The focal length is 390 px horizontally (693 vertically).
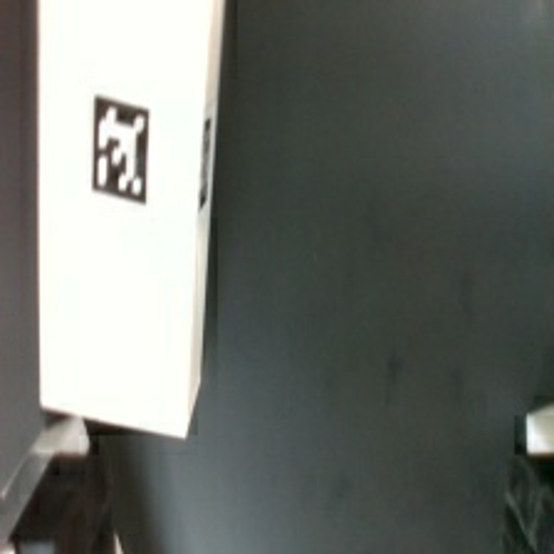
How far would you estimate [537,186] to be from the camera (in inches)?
6.77

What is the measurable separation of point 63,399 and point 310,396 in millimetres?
105

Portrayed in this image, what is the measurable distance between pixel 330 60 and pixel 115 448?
145 mm

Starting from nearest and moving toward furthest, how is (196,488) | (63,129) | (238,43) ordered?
(63,129) → (238,43) → (196,488)

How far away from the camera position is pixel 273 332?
7.21 inches

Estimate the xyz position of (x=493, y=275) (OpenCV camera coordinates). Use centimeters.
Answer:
(9.7, 0.1, 17.8)

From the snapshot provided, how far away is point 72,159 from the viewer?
0.461 feet

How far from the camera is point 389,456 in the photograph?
0.631 ft

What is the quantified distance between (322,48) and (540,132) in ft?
0.316

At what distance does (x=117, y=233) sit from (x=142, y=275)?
0.040ft

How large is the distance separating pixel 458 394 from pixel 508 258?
42 mm

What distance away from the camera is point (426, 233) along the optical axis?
0.176 meters

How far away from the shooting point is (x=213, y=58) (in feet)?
0.494

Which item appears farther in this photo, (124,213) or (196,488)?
(196,488)

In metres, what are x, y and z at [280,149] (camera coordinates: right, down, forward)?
(0.000, -0.030, 0.171)

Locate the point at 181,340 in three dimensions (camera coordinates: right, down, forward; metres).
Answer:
(-0.038, 0.015, 0.151)

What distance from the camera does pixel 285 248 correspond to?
17.7cm

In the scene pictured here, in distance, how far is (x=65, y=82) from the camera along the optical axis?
0.449 ft

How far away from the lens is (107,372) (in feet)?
0.499

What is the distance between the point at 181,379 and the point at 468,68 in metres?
0.139

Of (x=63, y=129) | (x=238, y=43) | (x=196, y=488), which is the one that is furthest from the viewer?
(x=196, y=488)

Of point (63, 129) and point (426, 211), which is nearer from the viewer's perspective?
point (63, 129)
